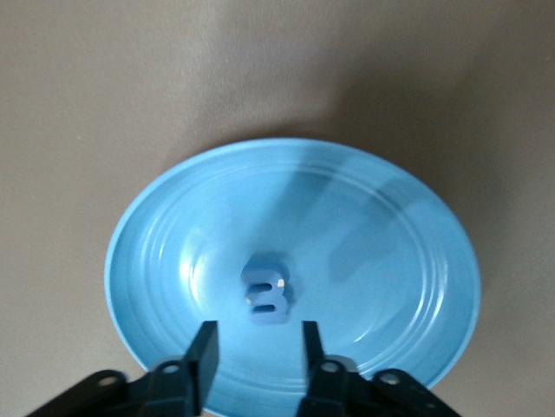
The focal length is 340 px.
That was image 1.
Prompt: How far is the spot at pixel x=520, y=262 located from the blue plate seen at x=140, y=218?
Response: 20.7 cm

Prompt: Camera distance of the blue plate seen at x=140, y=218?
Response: 16.9 cm

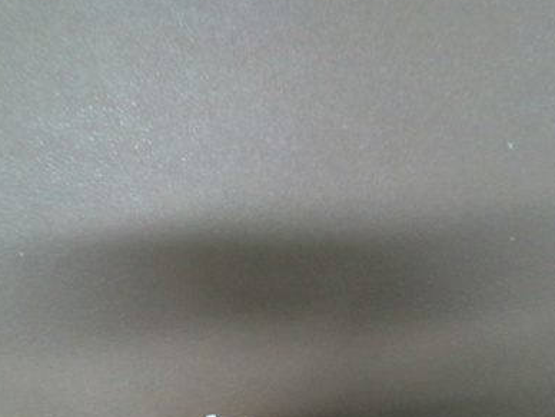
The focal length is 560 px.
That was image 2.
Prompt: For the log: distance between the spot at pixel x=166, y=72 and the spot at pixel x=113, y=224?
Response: 4.3 cm

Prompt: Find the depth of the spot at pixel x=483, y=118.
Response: 15.9 cm

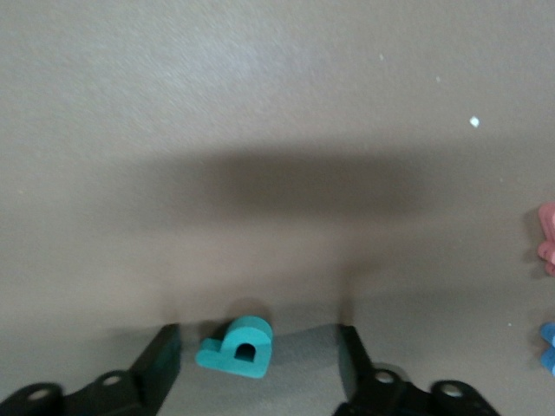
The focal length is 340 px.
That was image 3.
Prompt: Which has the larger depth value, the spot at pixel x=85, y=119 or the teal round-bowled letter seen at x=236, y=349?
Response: the teal round-bowled letter seen at x=236, y=349

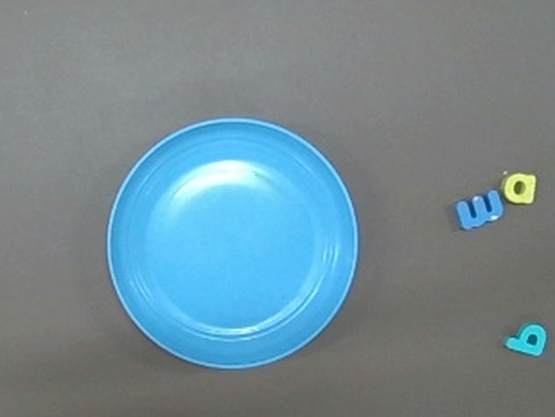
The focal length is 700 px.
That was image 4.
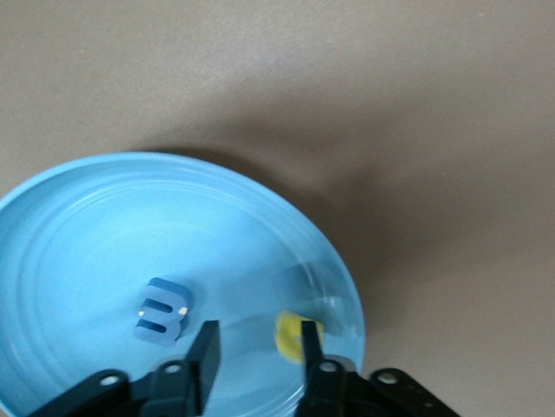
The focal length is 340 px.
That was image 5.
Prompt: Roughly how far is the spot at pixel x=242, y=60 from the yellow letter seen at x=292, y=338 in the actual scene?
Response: 14.0 cm

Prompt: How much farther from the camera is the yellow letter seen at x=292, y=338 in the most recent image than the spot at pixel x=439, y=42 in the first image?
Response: 3.8 cm

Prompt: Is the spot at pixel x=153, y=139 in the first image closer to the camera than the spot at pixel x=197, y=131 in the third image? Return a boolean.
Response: false

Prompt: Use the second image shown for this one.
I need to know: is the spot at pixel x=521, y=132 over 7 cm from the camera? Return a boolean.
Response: true

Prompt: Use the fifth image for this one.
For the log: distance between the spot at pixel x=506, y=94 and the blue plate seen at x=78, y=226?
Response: 21.2 cm

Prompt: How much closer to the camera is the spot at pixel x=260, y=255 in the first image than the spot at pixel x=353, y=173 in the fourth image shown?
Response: 40.1 cm

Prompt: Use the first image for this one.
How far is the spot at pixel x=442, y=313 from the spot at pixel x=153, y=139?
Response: 18.1 cm

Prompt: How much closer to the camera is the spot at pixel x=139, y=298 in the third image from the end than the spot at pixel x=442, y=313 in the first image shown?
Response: 4.0 cm

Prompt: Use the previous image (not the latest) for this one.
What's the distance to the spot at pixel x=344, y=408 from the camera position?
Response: 59.2 cm

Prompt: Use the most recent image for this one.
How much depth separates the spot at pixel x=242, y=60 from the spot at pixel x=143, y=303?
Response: 2.7 cm

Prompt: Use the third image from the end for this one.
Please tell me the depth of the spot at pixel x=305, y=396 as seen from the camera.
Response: 16.2 cm

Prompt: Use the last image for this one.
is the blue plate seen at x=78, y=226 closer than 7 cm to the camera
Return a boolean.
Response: false

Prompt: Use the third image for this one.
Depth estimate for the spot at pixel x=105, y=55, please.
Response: 12.1 cm

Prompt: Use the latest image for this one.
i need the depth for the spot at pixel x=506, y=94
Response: 15.2 cm

